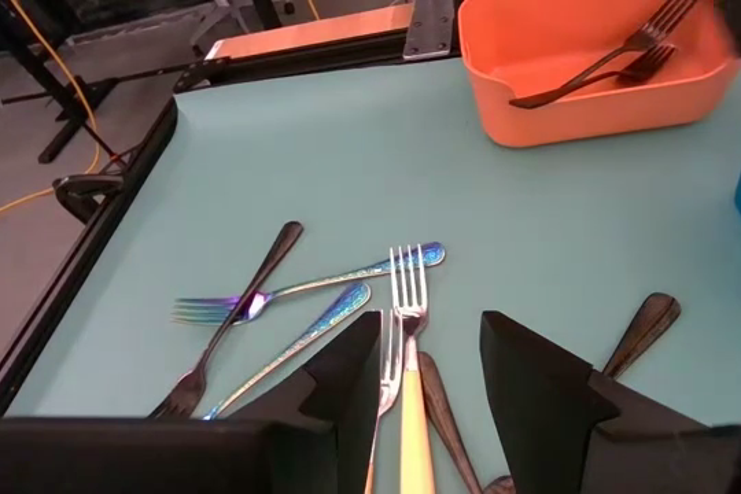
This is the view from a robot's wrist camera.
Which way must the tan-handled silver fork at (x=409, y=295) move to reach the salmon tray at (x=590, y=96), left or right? right
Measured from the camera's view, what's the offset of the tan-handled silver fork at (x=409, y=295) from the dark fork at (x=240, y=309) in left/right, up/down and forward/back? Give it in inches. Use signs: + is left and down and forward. -5.0, -0.5, -0.9
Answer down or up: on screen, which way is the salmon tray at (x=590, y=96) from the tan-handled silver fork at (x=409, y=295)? up
